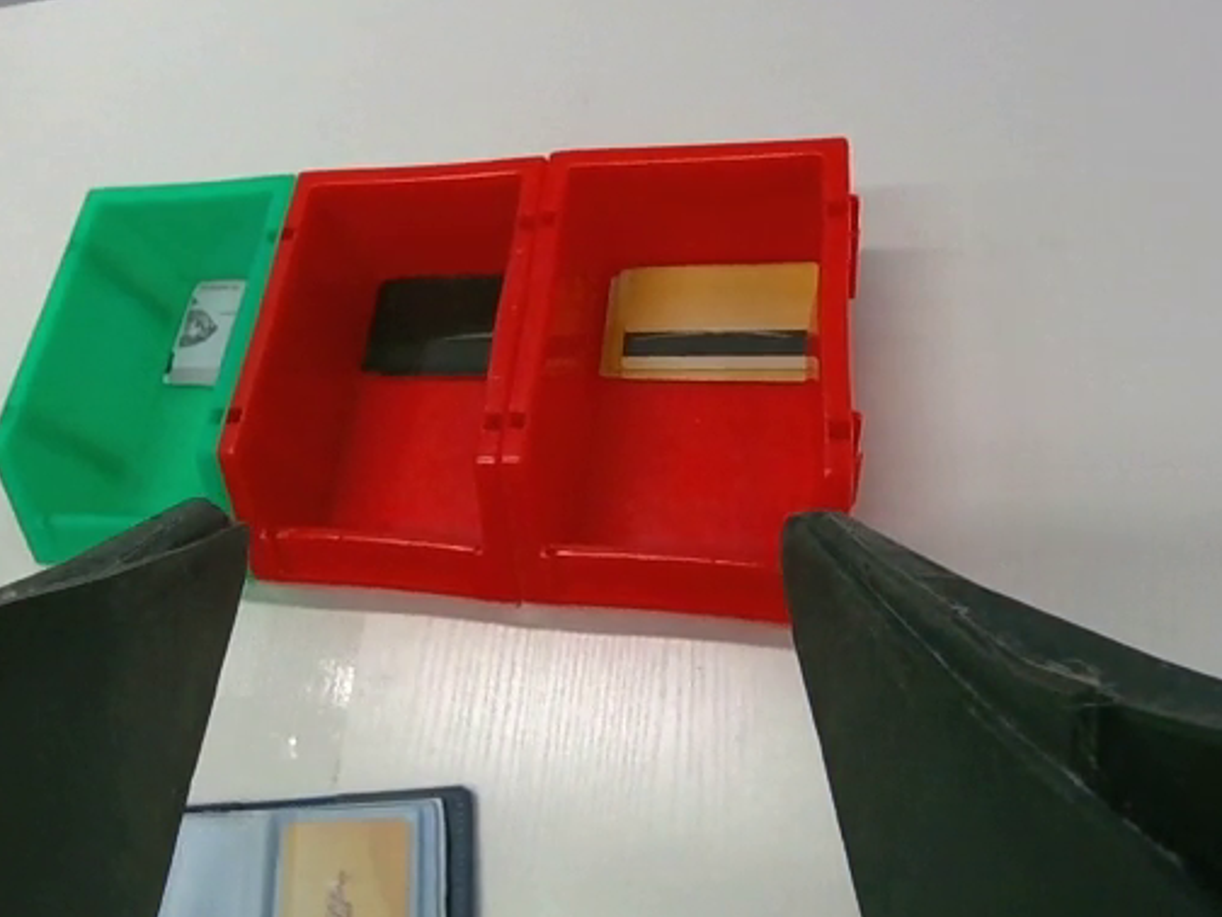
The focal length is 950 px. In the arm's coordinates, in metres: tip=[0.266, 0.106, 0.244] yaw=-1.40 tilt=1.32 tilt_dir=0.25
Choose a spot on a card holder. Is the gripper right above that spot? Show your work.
Card holder: pixel (241, 901)
Going straight down, the gripper lands at: (697, 732)
Gap right in the image: about -0.176 m
Gap up in the image: about -0.060 m
Image right, in the arm's axes = (cos(yaw), sin(yaw)) = (cos(-1.40), sin(-1.40)) = (0.170, -0.985)
Image up, in the arm's axes = (-sin(yaw), cos(yaw)) = (0.985, 0.170)
Move = gap right * image right + gap up * image up = -0.176 * (0.170, -0.985) + (-0.060) * (0.985, 0.170) = (-0.089, 0.163) m
Target = tip + move = (0.266, 0.106) + (-0.089, 0.163) = (0.177, 0.269) m
Distance to move = sqrt((-0.089)^2 + 0.163^2) = 0.186 m
Lined up (within 0.02 m)? 0.186 >= 0.02, so no
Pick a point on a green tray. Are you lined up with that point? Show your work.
Green tray: pixel (95, 440)
Going straight down, the gripper lands at: (697, 732)
Gap right in the image: about -0.272 m
Gap up in the image: about 0.136 m
Image right, in the arm's axes = (cos(yaw), sin(yaw)) = (cos(-1.40), sin(-1.40)) = (0.170, -0.985)
Image up, in the arm's axes = (-sin(yaw), cos(yaw)) = (0.985, 0.170)
Move = gap right * image right + gap up * image up = -0.272 * (0.170, -0.985) + 0.136 * (0.985, 0.170) = (0.088, 0.291) m
Target = tip + move = (0.266, 0.106) + (0.088, 0.291) = (0.354, 0.397) m
Distance to move = sqrt(0.088^2 + 0.291^2) = 0.304 m
Lined up (within 0.02 m)? 0.304 >= 0.02, so no
